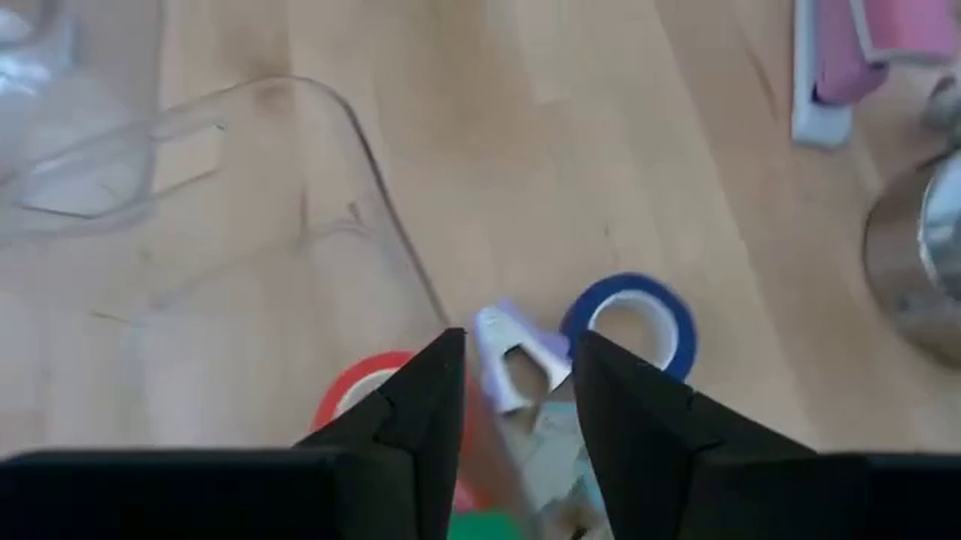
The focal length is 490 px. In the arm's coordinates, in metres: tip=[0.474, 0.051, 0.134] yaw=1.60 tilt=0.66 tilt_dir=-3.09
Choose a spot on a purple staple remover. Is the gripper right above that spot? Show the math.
Purple staple remover: pixel (505, 332)
Where the gripper would land: (504, 389)
Error right in the image ~ 0.001 m
Error up in the image ~ 0.028 m
Image right, in the arm's axes = (cos(yaw), sin(yaw)) = (cos(1.60), sin(1.60)) = (-0.029, 1.000)
Image up, in the arm's axes = (-sin(yaw), cos(yaw)) = (-1.000, -0.029)
Move = error right * image right + error up * image up = 0.001 * (-0.029, 1.000) + 0.028 * (-1.000, -0.029) = (-0.028, 0.000) m
New position = tip + move = (0.474, 0.051) + (-0.028, 0.000) = (0.446, 0.051) m
Length of the move = sqrt((-0.028)**2 + 0.000**2) = 0.028 m
Lined up (within 0.02 m)? 0.028 >= 0.02, so no
